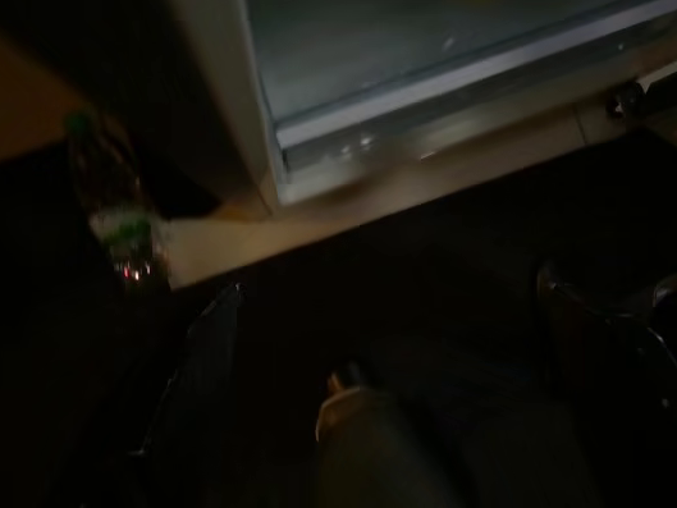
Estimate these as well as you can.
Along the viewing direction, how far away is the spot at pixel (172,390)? Somewhere near 75 mm.
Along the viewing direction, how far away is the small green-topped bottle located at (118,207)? Somewhere near 580 mm.
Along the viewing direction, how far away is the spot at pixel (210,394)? Somewhere near 91 mm.
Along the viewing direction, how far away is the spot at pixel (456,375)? Somewhere near 667 mm.
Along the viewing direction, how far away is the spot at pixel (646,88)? Somewhere near 668 mm.
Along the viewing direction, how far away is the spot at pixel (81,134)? Somewhere near 582 mm.
